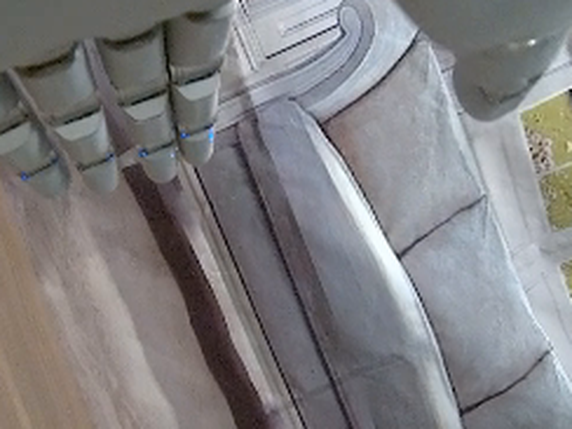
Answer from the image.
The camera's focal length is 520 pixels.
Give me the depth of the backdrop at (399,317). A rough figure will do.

~0.60 meters

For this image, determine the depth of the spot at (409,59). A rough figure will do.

~0.61 meters

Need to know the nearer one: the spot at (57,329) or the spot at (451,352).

the spot at (57,329)

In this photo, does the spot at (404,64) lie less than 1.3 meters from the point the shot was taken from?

yes

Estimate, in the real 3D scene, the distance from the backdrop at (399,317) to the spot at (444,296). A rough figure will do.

~0.06 meters

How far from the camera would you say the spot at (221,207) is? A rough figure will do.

~0.54 meters

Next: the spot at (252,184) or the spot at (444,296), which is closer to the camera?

the spot at (252,184)

